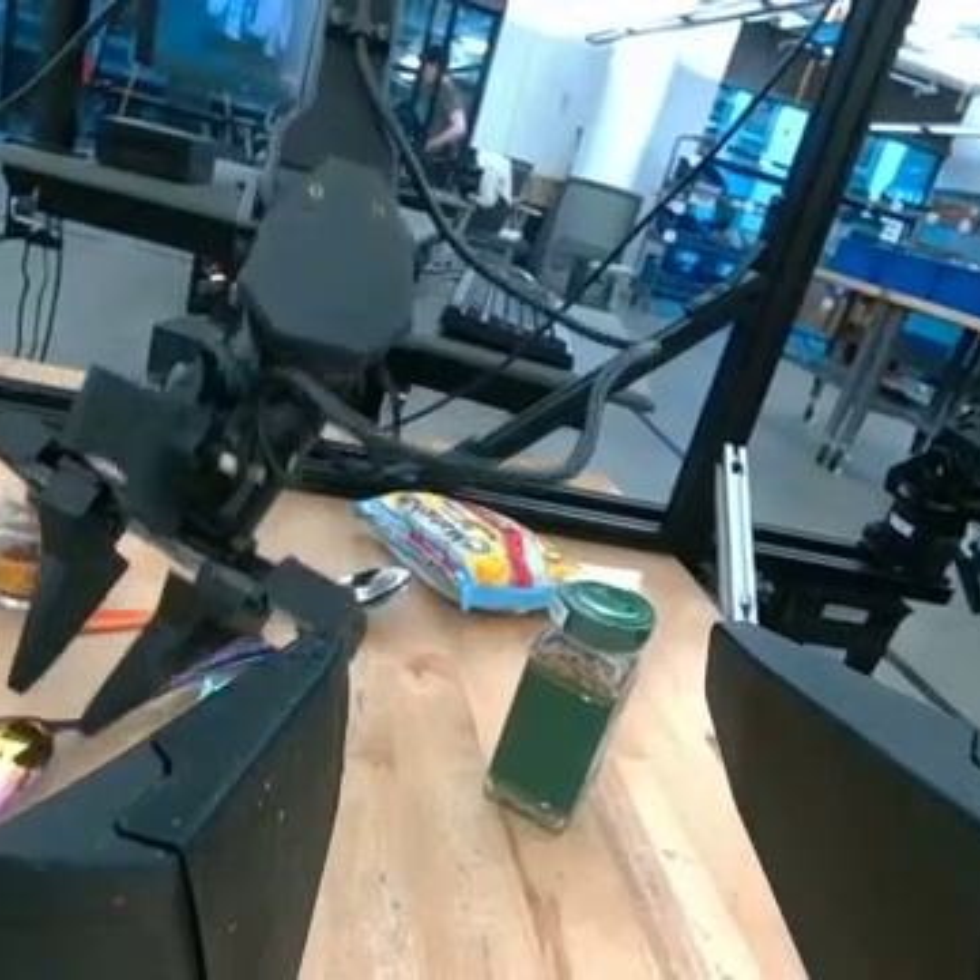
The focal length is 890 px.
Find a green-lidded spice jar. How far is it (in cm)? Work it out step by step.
Location: (581, 668)
Opposite edges: (521, 813), (615, 586)
Apparent size = √((615 - 521)² + (813 - 586)²) = 246 px
Real size ≈ 11.0 cm
Distance from the camera = focal length · real size / apparent size = 890 · 11.0 / 246 = 39.8 cm
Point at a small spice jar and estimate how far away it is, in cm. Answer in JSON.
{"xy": [12, 540], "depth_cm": 43.1}
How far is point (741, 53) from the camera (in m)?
4.525
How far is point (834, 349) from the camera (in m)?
5.016
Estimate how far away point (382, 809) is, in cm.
37.9
